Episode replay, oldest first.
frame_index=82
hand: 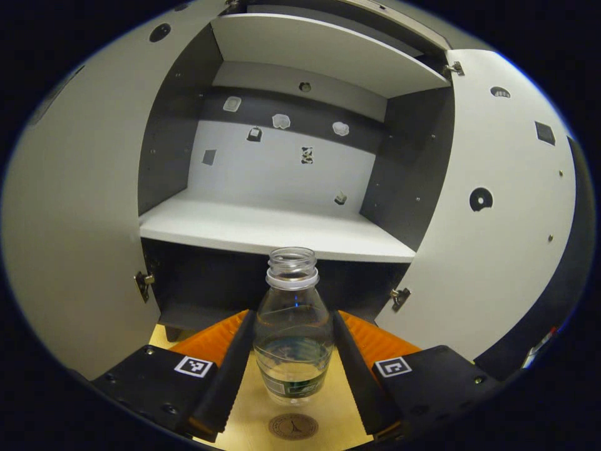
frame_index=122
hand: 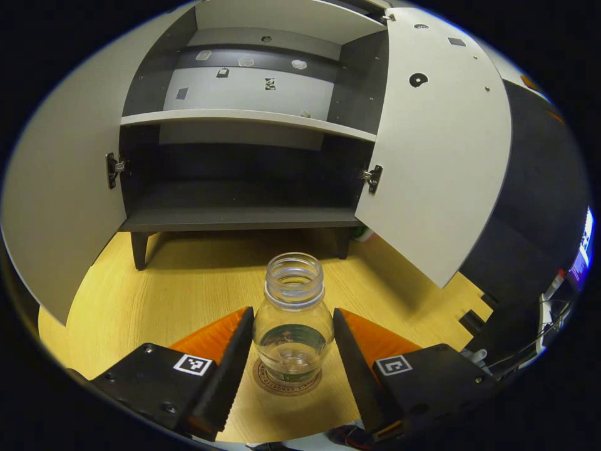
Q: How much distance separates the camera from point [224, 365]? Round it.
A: 0.07 m
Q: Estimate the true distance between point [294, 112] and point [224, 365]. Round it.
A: 0.61 m
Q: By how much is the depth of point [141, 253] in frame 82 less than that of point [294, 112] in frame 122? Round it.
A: 0.29 m
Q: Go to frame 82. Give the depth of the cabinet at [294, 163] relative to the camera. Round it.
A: 0.48 m
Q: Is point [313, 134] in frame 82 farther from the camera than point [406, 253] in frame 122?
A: yes
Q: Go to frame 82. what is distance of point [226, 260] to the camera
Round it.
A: 0.48 m
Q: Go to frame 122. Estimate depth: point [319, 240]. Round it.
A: 0.50 m
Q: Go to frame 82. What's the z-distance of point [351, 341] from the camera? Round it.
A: 0.10 m
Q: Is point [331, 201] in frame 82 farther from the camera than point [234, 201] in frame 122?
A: yes
